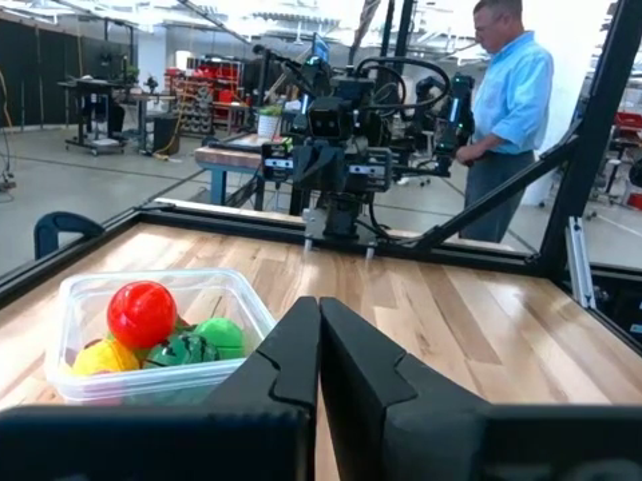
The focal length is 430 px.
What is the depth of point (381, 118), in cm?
58.2
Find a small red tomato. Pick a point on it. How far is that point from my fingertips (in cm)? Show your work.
Where the fingertips would meet: at (325, 320), depth ≈ 11.0 cm
Small red tomato: at (141, 311), depth ≈ 33.0 cm
Ahead = object depth - fingertip depth = 33.0 - 11.0 = 22.0 cm
Right of the fingertips ≈ -12.1 cm
Down from the fingertips ≈ 3.2 cm
Straight-line distance = sqrt(ahead^2 + right^2 + down^2) = sqrt(22.0^2 + (-12.1)^2 + 3.2^2) = 25.3 cm
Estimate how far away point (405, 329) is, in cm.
50.4
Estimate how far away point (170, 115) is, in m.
4.757
